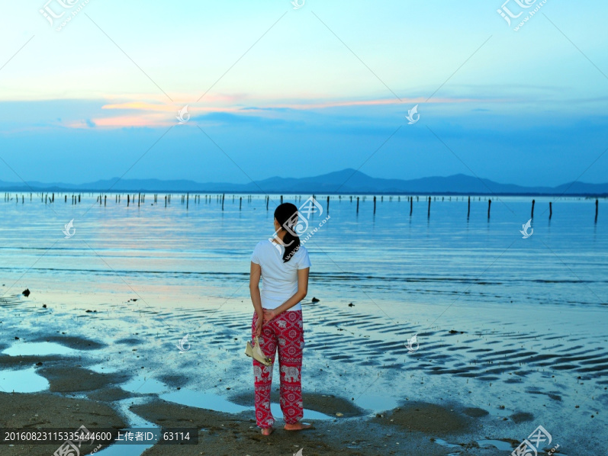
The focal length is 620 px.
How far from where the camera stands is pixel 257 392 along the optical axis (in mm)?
5969

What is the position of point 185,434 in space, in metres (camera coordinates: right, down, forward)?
(-1.14, 1.99, 5.95)

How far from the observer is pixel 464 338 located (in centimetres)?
1097

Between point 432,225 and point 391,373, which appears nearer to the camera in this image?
point 391,373

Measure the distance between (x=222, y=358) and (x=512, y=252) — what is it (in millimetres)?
23294

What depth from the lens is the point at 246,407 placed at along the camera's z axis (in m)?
7.08

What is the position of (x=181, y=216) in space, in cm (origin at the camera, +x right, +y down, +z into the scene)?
(-1376, -123, 6933)

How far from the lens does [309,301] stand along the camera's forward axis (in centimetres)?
1485

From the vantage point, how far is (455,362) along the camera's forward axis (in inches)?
363

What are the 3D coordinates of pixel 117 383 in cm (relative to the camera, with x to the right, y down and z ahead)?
(-236, 197, 784)

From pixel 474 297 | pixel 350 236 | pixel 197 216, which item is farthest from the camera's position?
pixel 197 216

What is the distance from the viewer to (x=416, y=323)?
1241 centimetres

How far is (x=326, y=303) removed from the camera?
1451 centimetres

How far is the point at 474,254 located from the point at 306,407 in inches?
913

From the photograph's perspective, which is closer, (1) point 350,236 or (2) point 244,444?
(2) point 244,444

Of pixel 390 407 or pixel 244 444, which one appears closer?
pixel 244 444

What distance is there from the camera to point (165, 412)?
21.9ft

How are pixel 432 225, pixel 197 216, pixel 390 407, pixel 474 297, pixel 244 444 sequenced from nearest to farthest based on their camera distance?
pixel 244 444 → pixel 390 407 → pixel 474 297 → pixel 432 225 → pixel 197 216

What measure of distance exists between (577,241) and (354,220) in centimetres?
2736

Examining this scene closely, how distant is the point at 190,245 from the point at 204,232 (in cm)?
1204

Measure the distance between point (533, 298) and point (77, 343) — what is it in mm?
11408

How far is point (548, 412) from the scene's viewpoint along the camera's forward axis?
704 centimetres

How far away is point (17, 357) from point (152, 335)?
2.33 meters
